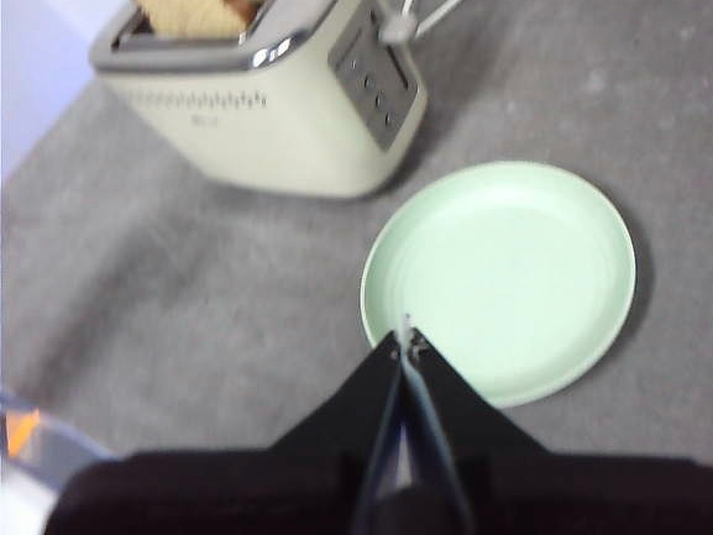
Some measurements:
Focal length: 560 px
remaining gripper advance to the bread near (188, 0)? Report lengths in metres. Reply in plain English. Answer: The axial distance from the jaws to the bread near (188, 0) is 0.334 m.
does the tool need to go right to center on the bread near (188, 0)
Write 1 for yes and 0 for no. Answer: 0
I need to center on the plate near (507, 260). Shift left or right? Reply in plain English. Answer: To bring the tool in line with the plate near (507, 260), nudge it right.
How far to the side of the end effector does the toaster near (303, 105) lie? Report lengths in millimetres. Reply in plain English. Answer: The left/right gap between the gripper fingers and the toaster near (303, 105) measures 73 mm to the left.
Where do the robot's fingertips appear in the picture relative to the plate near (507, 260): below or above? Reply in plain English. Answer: In the picture, the robot's fingertips are below the plate near (507, 260).
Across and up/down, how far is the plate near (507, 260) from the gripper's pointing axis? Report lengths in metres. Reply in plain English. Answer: The in-plane displacement from the gripper axis to the plate near (507, 260) amounts to 0.078 m to the right and 0.096 m down.
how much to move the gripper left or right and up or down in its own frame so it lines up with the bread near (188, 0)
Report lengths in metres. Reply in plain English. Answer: To line the gripper up with the bread near (188, 0) in its own frame, it should move 0.159 m to the left and 0.086 m up.
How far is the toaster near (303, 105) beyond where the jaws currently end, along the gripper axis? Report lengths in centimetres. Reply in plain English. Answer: The forward offset of the toaster near (303, 105) from the gripper's fingertips along the approach axis is 29.8 cm.
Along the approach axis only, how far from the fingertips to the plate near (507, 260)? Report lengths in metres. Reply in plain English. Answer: Along the tool axis, the plate near (507, 260) sits beyond the tool tip by 0.269 m.
